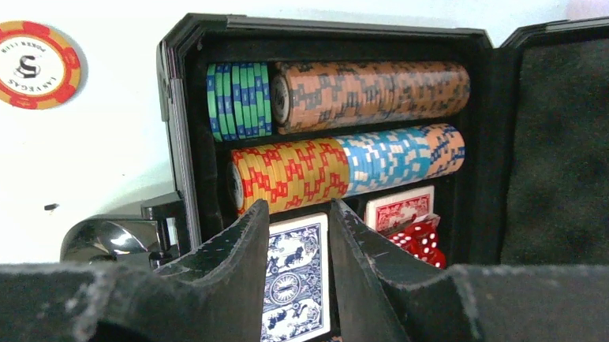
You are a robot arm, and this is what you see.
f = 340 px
the chip at (24, 56) offset from gripper (L/R): 127 mm to the left.
gripper lateral delta to the blue-backed card deck at (296, 310): 2 mm to the left.
sensor-to-chip at (24, 56) distance: 155 mm.
